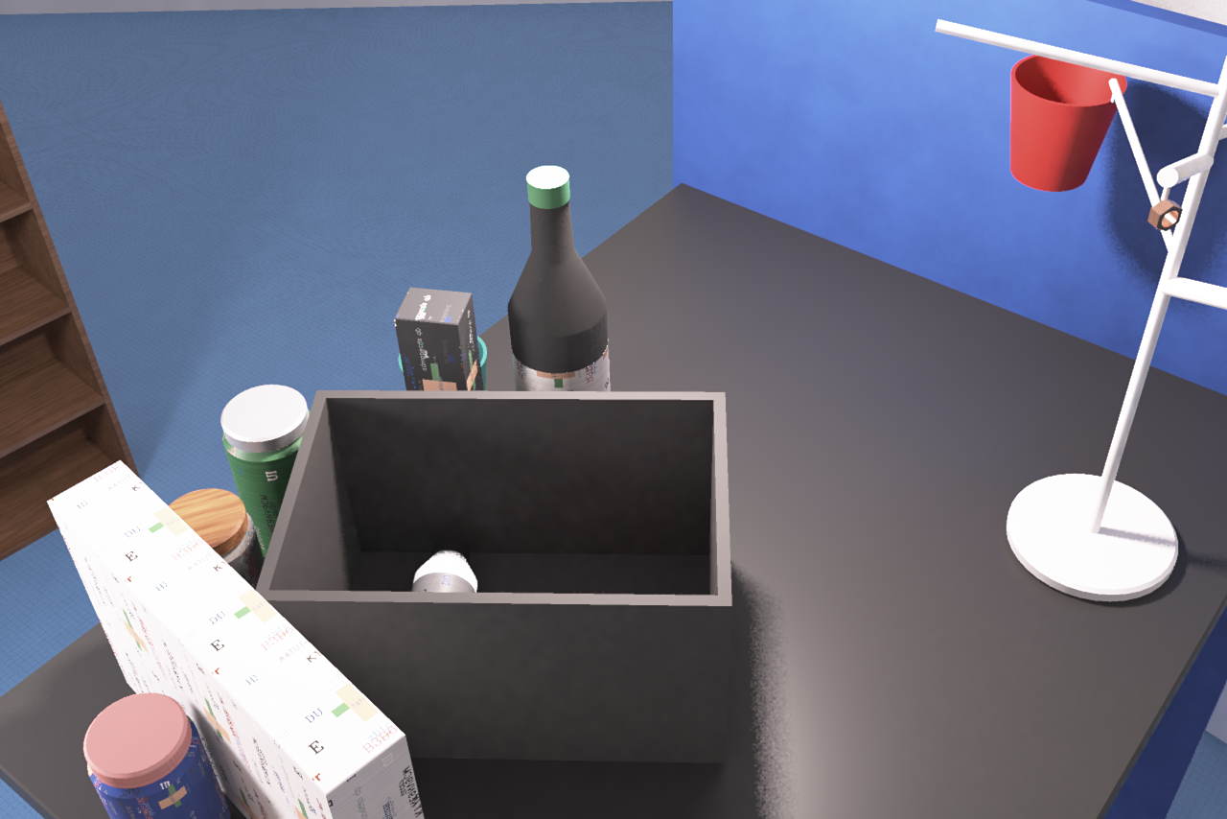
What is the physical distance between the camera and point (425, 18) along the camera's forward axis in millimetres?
3639

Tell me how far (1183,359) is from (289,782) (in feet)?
2.867

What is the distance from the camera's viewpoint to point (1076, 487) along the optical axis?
112.0 cm

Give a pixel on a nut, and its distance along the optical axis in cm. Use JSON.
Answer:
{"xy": [1165, 215], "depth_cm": 78.8}

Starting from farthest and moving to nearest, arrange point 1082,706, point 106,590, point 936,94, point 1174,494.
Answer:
point 936,94
point 1174,494
point 1082,706
point 106,590

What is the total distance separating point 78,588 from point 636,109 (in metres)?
1.728

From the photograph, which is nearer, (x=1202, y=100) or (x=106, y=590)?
(x=106, y=590)

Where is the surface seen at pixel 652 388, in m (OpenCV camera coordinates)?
(0.036, -0.019, 1.249)

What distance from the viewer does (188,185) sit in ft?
10.024

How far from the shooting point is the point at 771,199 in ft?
4.711

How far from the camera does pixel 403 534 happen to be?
1.090m

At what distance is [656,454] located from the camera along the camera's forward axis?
1.018 m

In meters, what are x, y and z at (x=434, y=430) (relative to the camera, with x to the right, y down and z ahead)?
(-0.133, 0.015, 1.011)

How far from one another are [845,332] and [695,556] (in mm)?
325

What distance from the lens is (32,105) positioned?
335.1 centimetres

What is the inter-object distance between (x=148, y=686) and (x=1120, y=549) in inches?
29.11

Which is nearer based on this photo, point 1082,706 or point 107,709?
point 107,709

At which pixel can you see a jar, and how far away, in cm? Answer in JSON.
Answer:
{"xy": [151, 761], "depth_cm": 82.5}

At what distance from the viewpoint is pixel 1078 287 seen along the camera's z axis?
4.116 ft
